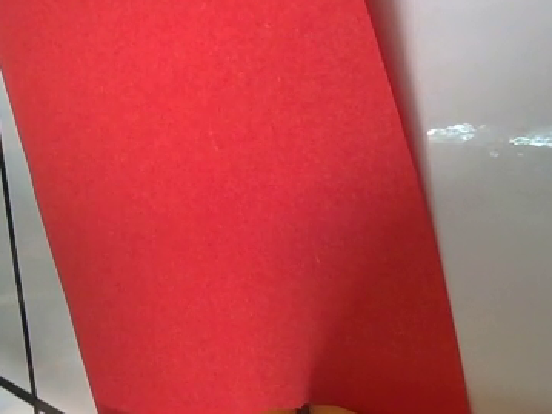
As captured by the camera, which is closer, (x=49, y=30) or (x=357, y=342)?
(x=357, y=342)

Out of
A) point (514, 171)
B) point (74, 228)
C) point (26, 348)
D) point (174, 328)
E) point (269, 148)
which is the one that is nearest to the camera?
point (514, 171)

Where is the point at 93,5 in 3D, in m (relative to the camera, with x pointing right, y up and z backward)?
(-0.035, 0.038, -0.117)

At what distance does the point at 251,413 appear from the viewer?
0.10m

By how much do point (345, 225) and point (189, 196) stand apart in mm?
34

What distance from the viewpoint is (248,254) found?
0.10 meters

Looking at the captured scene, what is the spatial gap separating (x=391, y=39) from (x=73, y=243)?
94 mm

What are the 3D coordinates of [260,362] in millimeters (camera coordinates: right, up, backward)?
(-3, -26, -100)

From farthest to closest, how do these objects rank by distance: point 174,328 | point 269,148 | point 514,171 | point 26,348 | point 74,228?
point 26,348
point 74,228
point 174,328
point 269,148
point 514,171

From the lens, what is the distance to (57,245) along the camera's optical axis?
14.7 cm

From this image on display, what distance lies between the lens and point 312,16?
0.08 m

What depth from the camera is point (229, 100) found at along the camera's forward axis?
0.10 metres

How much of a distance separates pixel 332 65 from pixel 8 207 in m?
0.13

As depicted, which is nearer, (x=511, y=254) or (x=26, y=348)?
(x=511, y=254)

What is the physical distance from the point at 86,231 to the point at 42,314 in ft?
0.15

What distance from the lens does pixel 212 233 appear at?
4.07 inches

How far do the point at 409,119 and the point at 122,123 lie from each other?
6.2 cm

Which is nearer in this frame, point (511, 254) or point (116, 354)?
point (511, 254)

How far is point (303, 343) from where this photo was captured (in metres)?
0.09

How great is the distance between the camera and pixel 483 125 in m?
0.07

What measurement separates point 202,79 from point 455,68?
4.4 cm

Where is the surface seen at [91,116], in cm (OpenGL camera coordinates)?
(-3.7, 1.8, -12.4)

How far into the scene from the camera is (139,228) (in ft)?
0.39
